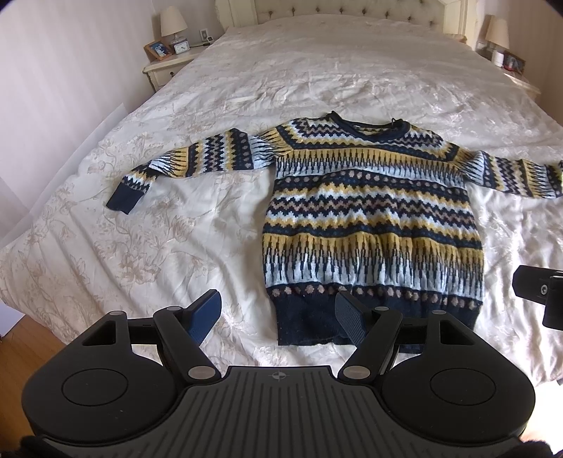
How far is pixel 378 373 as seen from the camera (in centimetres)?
6.1

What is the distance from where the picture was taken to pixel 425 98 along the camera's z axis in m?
0.65

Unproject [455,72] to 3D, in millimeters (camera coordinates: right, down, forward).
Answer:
(796, -722, 795)

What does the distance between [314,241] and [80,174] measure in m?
0.61

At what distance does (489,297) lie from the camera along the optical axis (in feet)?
1.00

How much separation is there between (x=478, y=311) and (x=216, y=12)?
2.12m

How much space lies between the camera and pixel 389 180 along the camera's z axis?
45.9 centimetres

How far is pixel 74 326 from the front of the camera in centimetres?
33.1

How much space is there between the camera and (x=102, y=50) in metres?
1.01

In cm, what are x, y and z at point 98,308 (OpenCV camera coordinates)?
(-30.2, 12.5, 35.3)

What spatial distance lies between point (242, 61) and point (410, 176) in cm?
89.8

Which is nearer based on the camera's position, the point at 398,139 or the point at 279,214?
the point at 279,214

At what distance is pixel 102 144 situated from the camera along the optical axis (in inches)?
23.78

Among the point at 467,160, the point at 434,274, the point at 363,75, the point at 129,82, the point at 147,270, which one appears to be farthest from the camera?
the point at 129,82

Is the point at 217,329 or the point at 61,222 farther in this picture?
the point at 61,222

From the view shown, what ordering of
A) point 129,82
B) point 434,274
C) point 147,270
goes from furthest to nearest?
point 129,82 > point 147,270 > point 434,274

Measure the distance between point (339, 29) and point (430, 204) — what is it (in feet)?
4.22

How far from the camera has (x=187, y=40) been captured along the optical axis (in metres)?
1.53

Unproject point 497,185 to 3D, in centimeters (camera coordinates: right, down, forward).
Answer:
(47.7, -10.7, 41.0)

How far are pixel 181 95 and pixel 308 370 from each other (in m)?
0.94

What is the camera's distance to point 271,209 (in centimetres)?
43.4

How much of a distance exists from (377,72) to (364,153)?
556 mm
